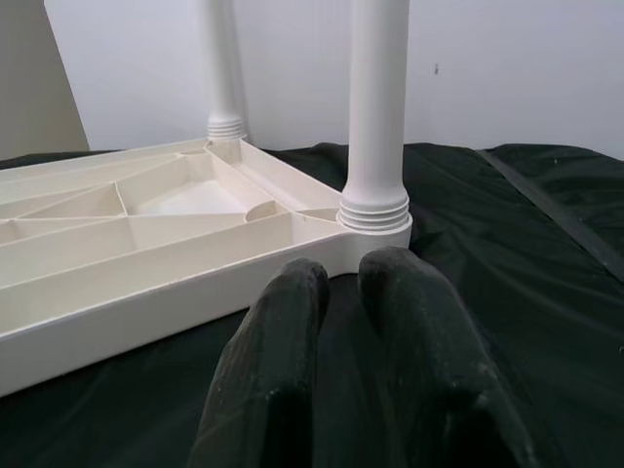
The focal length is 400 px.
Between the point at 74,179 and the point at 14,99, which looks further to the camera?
the point at 14,99

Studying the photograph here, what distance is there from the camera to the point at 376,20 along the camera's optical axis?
20.7 centimetres

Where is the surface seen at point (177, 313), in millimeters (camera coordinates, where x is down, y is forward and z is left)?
(45, 208, 71)

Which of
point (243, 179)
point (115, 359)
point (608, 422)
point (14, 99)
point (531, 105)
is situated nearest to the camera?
point (608, 422)

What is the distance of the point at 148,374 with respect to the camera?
0.627ft

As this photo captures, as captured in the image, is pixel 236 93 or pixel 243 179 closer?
pixel 243 179

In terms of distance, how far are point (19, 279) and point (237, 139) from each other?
0.903 feet

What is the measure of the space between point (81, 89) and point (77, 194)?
0.301 meters

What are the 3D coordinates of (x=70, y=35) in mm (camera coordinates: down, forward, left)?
(-264, 528, 327)

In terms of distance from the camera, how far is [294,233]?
28.9 cm

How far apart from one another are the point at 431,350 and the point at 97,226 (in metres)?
0.289

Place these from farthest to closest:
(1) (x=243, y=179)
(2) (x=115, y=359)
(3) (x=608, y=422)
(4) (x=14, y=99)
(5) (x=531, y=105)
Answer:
(4) (x=14, y=99)
(5) (x=531, y=105)
(1) (x=243, y=179)
(2) (x=115, y=359)
(3) (x=608, y=422)

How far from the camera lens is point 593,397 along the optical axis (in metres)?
0.164

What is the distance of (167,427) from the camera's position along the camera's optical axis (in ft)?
0.537

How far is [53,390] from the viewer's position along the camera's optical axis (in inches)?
7.26

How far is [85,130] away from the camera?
0.571 meters

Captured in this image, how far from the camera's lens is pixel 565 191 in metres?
0.394

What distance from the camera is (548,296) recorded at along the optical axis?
0.756 ft

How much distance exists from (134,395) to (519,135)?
0.511m

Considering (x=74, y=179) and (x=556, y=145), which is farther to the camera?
(x=556, y=145)

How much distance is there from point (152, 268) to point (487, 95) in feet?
1.485

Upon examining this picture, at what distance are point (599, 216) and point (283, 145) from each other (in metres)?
0.369

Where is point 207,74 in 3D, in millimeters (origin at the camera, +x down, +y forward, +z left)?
(-202, 506, 135)
